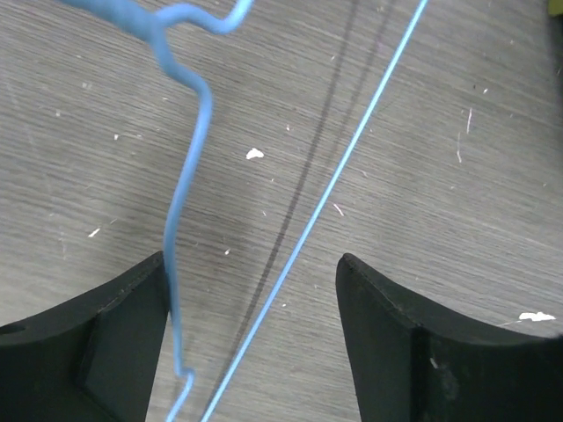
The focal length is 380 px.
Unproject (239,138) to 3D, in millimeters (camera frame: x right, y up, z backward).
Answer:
(-26, 45, -236)

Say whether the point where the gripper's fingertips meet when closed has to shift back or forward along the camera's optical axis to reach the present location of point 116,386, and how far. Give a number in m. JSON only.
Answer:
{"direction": "back", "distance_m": 0.060}

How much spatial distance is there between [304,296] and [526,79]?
8.78 inches

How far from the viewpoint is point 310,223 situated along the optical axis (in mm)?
245

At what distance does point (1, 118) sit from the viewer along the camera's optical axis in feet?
0.67

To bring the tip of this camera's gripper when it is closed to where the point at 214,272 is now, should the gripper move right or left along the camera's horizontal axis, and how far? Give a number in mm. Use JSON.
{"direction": "left", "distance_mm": 30}

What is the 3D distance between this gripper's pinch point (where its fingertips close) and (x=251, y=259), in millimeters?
89

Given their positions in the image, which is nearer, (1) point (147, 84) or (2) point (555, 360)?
(2) point (555, 360)

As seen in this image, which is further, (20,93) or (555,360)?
(20,93)

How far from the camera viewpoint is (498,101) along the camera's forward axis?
27.7 centimetres

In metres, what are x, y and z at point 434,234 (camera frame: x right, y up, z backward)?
(0.104, -0.016, -0.265)

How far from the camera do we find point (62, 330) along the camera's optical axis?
71 millimetres

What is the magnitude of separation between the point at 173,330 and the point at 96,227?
0.251 feet

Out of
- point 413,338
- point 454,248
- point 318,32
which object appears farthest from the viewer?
point 454,248

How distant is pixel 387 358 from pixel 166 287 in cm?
8.3

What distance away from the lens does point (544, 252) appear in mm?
284

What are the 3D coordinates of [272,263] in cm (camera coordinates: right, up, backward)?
(-0.6, -3.3, -23.9)

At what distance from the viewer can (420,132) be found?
263mm

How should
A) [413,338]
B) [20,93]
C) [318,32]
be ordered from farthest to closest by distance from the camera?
[318,32] > [20,93] > [413,338]

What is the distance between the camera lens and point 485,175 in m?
0.27

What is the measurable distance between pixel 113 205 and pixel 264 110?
4.27 inches

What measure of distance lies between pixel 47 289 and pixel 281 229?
142 millimetres

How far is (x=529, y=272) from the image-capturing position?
11.08 inches

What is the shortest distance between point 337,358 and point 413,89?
0.19 m

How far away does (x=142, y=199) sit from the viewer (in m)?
0.22

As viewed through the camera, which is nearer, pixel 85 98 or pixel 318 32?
pixel 85 98

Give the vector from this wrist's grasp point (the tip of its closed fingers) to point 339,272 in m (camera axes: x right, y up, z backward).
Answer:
(0.033, -0.004, 0.002)
